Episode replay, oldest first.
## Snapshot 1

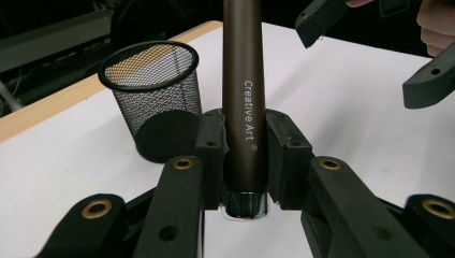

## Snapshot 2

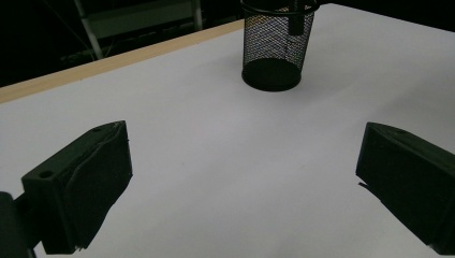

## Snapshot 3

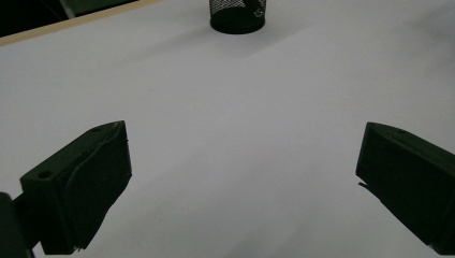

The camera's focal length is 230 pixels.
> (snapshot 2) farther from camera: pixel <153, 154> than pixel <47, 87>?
no
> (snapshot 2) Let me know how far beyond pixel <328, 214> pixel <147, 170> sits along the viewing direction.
1.4 inches
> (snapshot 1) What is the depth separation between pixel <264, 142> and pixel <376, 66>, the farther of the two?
11.2 inches
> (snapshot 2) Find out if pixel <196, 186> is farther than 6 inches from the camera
yes
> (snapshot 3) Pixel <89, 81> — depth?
10.3 inches
